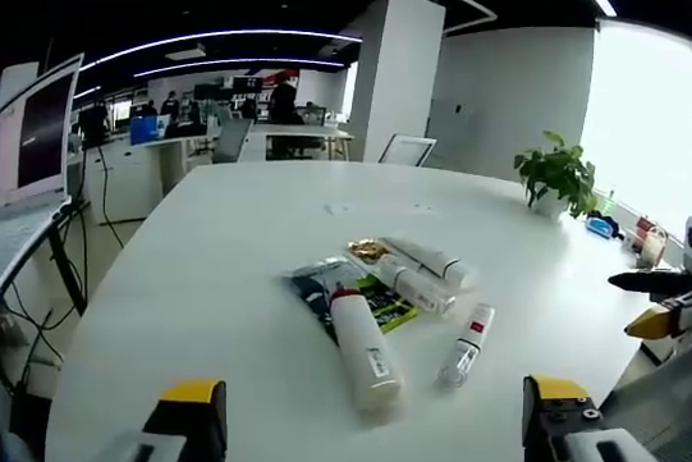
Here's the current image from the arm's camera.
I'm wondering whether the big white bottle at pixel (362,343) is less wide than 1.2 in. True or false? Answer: false
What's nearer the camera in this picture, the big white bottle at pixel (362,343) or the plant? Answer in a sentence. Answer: That would be the big white bottle.
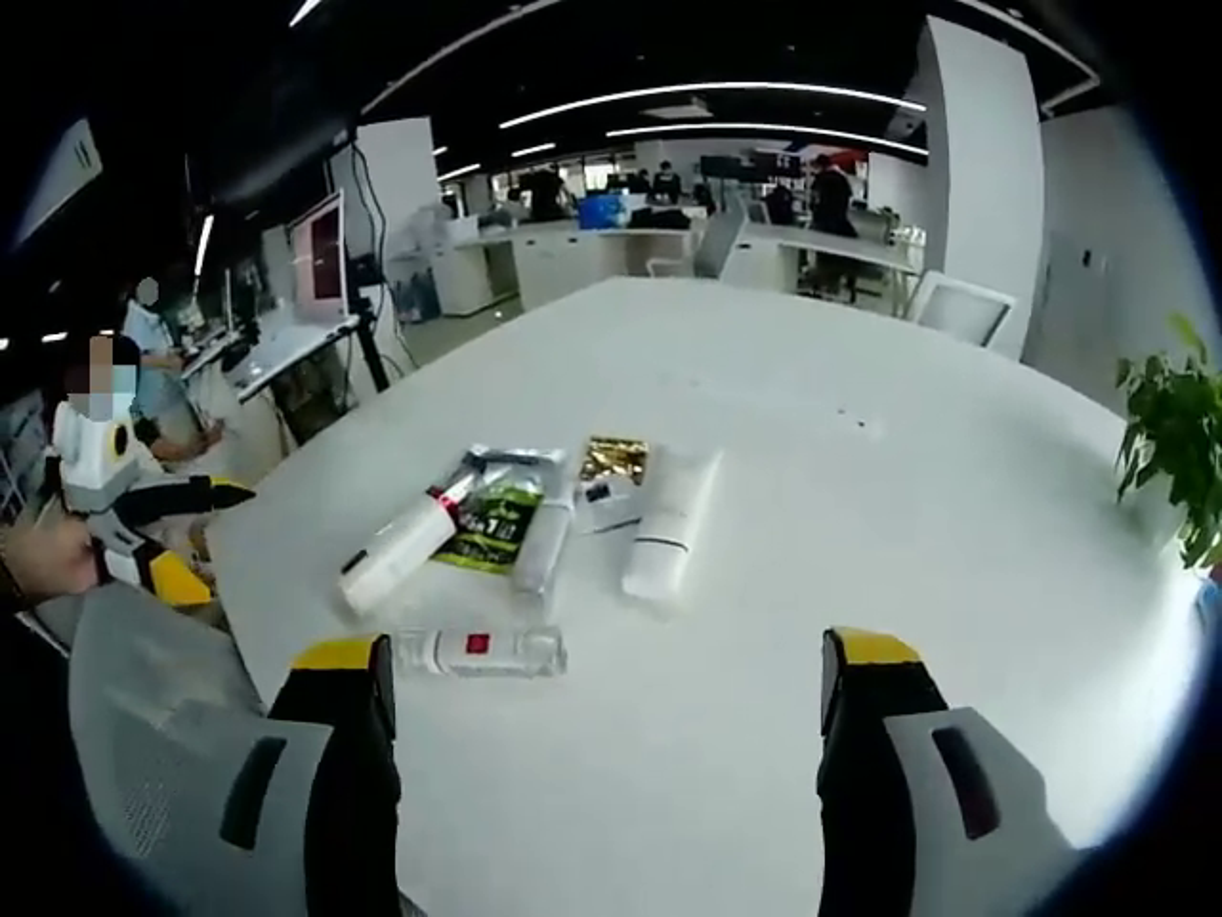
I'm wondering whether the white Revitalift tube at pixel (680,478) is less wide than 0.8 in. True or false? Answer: false
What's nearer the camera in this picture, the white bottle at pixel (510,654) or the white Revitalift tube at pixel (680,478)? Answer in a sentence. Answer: That would be the white bottle.
